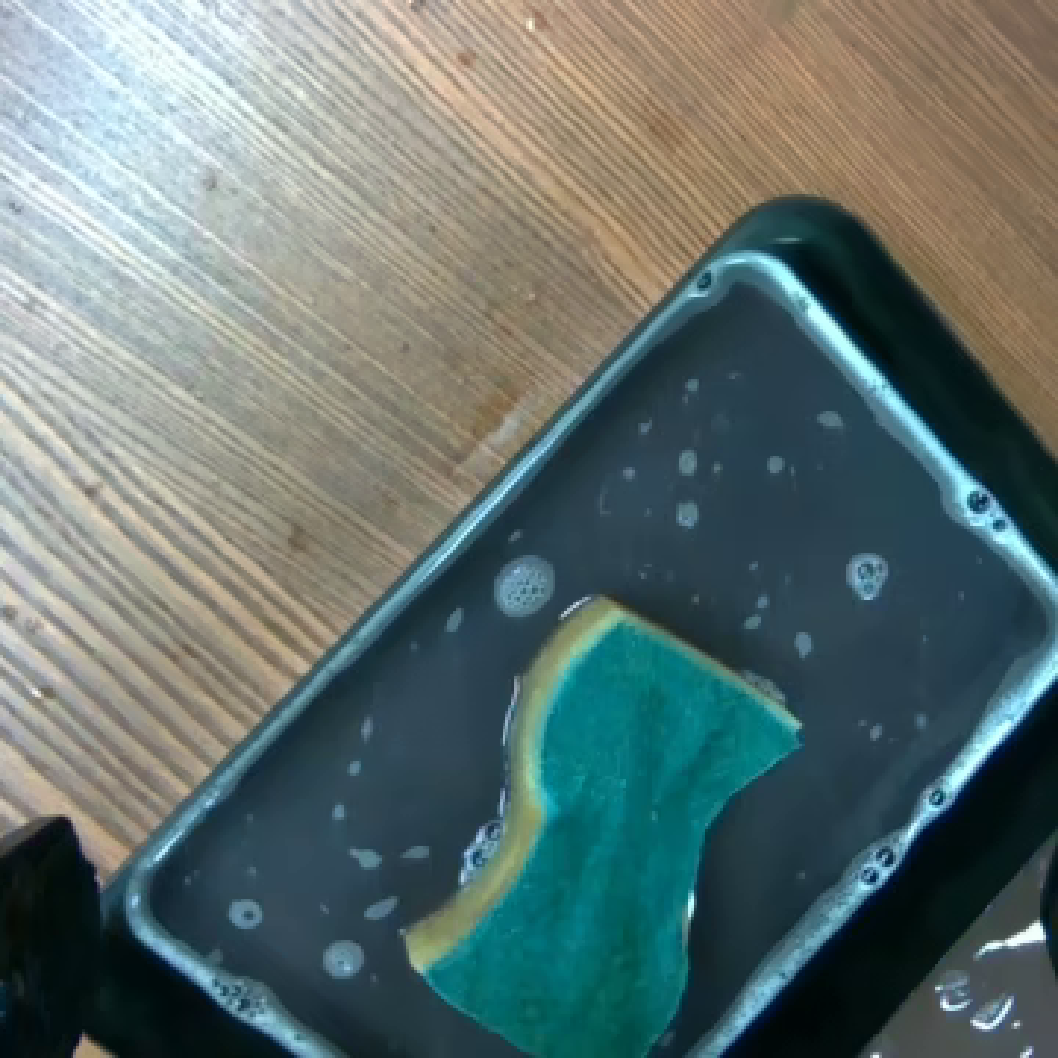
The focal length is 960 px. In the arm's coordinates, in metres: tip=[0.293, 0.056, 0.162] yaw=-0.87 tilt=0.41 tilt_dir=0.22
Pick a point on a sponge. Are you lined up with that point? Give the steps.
Sponge: pixel (630, 809)
Going straight down, the gripper lands at: (445, 595)
Gap right in the picture ≈ 0.047 m
Gap up in the picture ≈ -0.055 m
Picture right, in the arm's axes = (cos(yaw), sin(yaw)) = (cos(-0.87), sin(-0.87)) = (0.645, -0.764)
Picture up, in the arm's axes = (-sin(yaw), cos(yaw)) = (0.764, 0.645)
Move = gap right * picture right + gap up * picture up = 0.047 * (0.645, -0.764) + (-0.055) * (0.764, 0.645) = (-0.012, -0.071) m
New position = tip + move = (0.293, 0.056) + (-0.012, -0.071) = (0.281, -0.015) m
Distance to move = sqrt((-0.012)^2 + (-0.071)^2) = 0.072 m
Lined up (within 0.02 m)? 0.072 >= 0.02, so no
